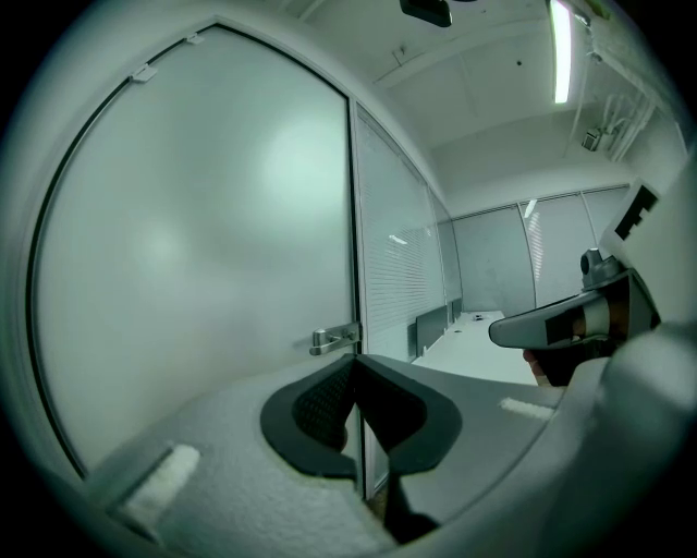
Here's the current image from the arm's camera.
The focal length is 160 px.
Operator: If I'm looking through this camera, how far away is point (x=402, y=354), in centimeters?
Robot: 75.7
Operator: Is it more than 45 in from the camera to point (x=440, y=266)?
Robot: Yes.
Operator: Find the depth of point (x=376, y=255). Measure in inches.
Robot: 26.8
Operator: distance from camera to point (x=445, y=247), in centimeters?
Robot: 169.4
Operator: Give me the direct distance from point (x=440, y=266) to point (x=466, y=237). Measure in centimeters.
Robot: 138.1
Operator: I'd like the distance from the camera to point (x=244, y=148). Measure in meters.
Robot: 0.320
